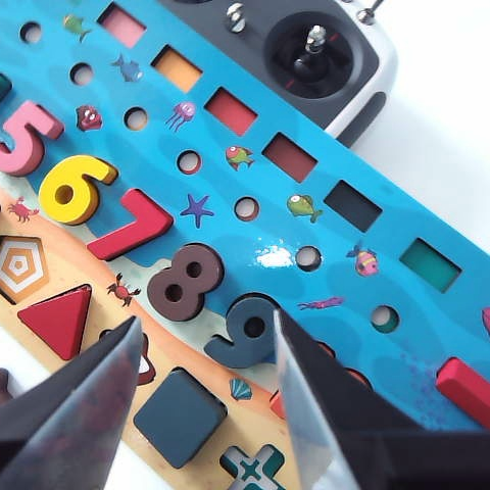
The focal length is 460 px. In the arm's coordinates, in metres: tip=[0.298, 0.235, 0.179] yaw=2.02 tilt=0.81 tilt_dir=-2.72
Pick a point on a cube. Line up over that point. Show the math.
Cube: pixel (180, 417)
Going straight down, the gripper lands at: (200, 366)
Error right in the picture ~ -0.008 m
Error up in the picture ~ -0.023 m
Picture right, in the arm's axes = (cos(yaw), sin(yaw)) = (cos(2.02), sin(2.02)) = (-0.434, 0.901)
Picture up, in the arm's axes = (-sin(yaw), cos(yaw)) = (-0.901, -0.434)
Move = error right * picture right + error up * picture up = -0.008 * (-0.434, 0.901) + (-0.023) * (-0.901, -0.434) = (0.024, 0.003) m
Goal = tip + move = (0.298, 0.235) + (0.024, 0.003) = (0.322, 0.238) m
Length of the move = sqrt(0.024**2 + 0.003**2) = 0.024 m
Lined up already (within 0.02 m)? 0.024 >= 0.02, so no
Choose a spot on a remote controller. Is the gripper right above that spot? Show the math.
Remote controller: pixel (310, 56)
Going straight down, the gripper lands at: (200, 366)
Error right in the picture ~ 0.046 m
Error up in the picture ~ 0.165 m
Picture right, in the arm's axes = (cos(yaw), sin(yaw)) = (cos(2.02), sin(2.02)) = (-0.434, 0.901)
Picture up, in the arm's axes = (-sin(yaw), cos(yaw)) = (-0.901, -0.434)
Move = error right * picture right + error up * picture up = 0.046 * (-0.434, 0.901) + 0.165 * (-0.901, -0.434) = (-0.169, -0.030) m
Goal = tip + move = (0.298, 0.235) + (-0.169, -0.030) = (0.129, 0.205) m
Length of the move = sqrt((-0.169)**2 + (-0.030)**2) = 0.172 m
Lined up (within 0.02 m)? 0.172 >= 0.02, so no
